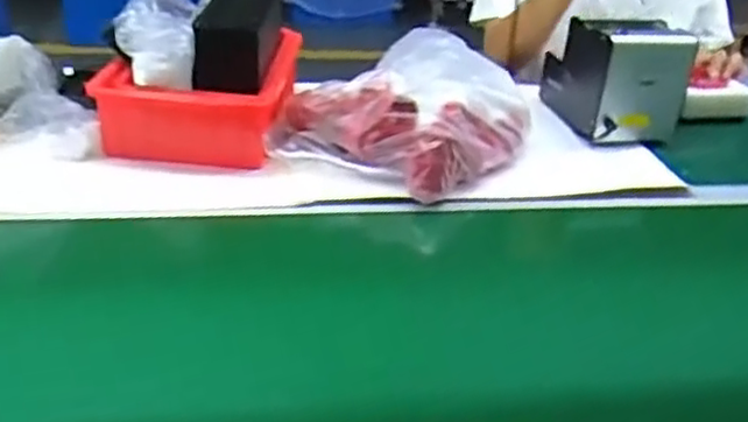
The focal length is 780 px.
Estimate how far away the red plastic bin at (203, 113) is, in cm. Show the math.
Endpoints: (84, 90), (299, 52)
True span ≈ 27.6 cm
Span in pixels = √((299 − 84)² + (90 − 52)²) = 218 px
Distance = focal length × true span / span in pixels = 780 × 27.6 / 218 = 98.8 cm
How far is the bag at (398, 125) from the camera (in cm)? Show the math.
Endpoints: (270, 153), (468, 46)
True span ≈ 26.7 cm
Span in pixels = √((468 − 270)² + (153 − 46)²) = 225 px
Distance = focal length × true span / span in pixels = 780 × 26.7 / 225 = 92.6 cm
